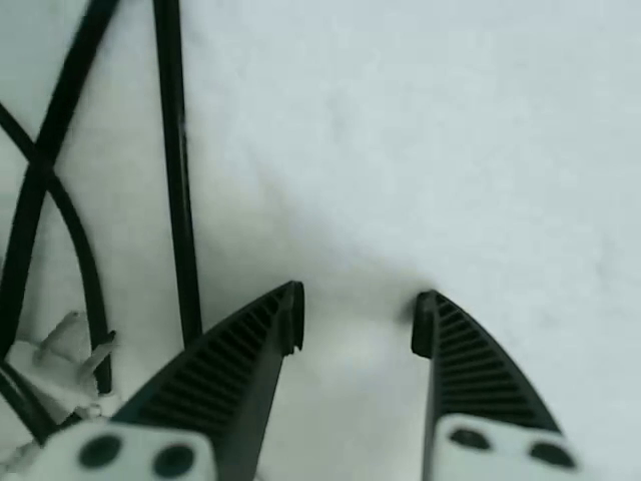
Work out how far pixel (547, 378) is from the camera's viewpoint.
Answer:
About 14.2 centimeters.
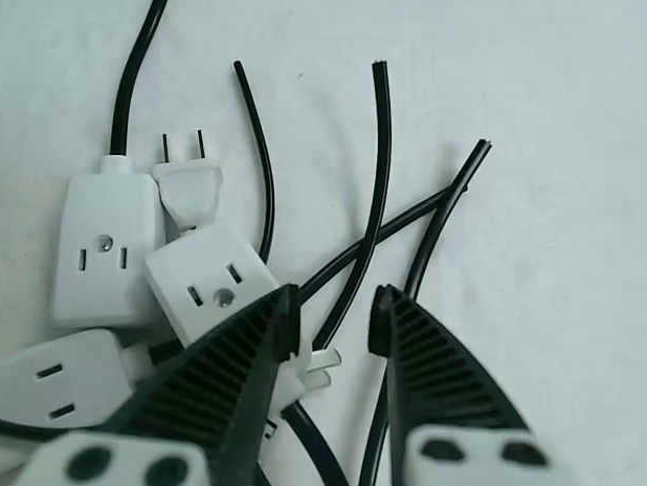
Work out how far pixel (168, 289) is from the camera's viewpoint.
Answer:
About 13.6 centimeters.
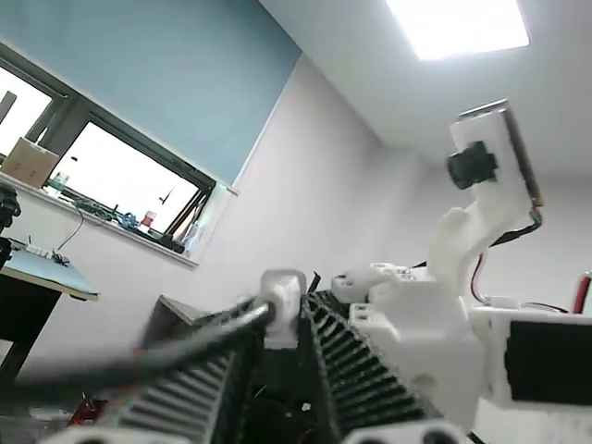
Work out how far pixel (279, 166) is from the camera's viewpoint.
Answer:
About 279.0 centimeters.
